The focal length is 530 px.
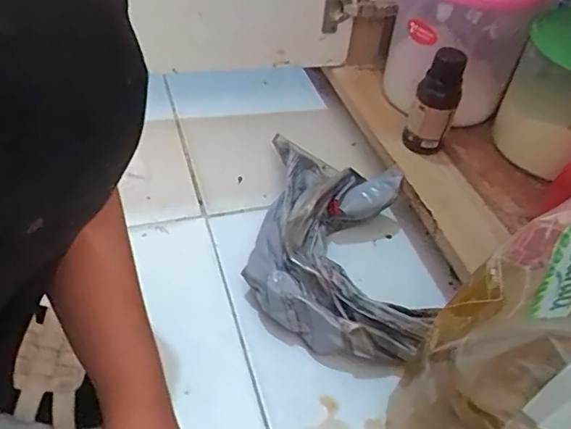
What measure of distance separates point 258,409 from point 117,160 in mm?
324

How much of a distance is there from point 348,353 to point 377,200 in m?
0.17

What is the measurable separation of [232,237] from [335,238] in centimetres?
12.1

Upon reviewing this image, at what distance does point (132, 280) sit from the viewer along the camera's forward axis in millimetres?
337

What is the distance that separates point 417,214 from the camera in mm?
576

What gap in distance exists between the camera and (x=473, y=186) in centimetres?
57.7

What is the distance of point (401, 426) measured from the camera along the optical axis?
44.1 cm

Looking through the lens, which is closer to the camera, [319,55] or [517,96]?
[517,96]

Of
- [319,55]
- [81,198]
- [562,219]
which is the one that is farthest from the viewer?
[319,55]

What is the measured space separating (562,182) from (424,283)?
174 millimetres

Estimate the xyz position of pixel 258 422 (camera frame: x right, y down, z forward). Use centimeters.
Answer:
(-2.3, 17.7, 45.7)

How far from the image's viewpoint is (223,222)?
2.029 ft

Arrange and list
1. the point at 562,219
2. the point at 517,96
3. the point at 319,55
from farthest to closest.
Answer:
the point at 319,55
the point at 517,96
the point at 562,219

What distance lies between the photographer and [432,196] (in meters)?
0.57

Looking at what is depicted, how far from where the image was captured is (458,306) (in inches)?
14.24

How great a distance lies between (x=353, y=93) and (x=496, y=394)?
50.9 cm

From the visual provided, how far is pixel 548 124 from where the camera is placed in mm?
570

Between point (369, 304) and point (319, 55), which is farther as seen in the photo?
point (319, 55)

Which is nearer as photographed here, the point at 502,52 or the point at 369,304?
the point at 369,304

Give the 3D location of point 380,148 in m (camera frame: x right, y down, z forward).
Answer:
(0.112, -0.077, 0.630)

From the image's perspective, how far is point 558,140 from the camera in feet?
1.90

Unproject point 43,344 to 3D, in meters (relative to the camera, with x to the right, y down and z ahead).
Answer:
(-0.195, 0.105, 0.431)

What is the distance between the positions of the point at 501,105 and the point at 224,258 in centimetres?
37.7
